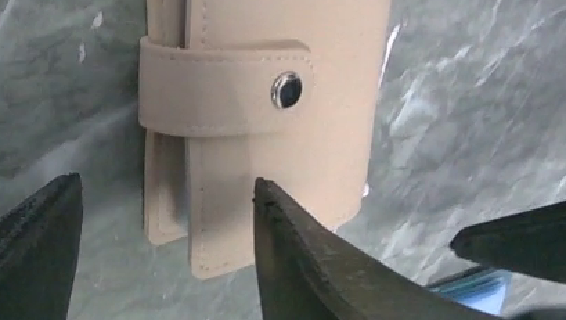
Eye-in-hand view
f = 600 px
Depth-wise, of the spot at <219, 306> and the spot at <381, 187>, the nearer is the spot at <219, 306>.
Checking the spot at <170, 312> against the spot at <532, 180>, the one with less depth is the spot at <170, 312>.
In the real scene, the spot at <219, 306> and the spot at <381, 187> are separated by 7.8 centimeters, point to point.
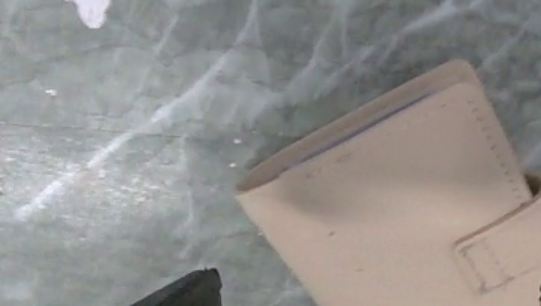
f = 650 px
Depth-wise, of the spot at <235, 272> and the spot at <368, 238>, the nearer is the spot at <368, 238>.
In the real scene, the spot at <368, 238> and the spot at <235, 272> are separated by 5.3 centimeters, point to point.
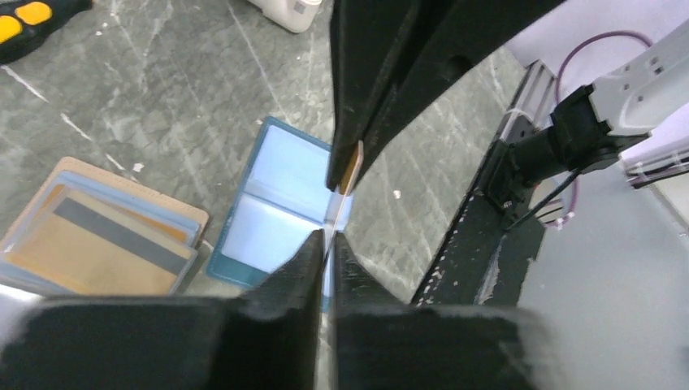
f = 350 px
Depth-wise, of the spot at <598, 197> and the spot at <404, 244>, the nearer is the spot at <404, 244>.
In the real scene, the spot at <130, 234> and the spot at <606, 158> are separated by 46.3 centimeters, point to point.
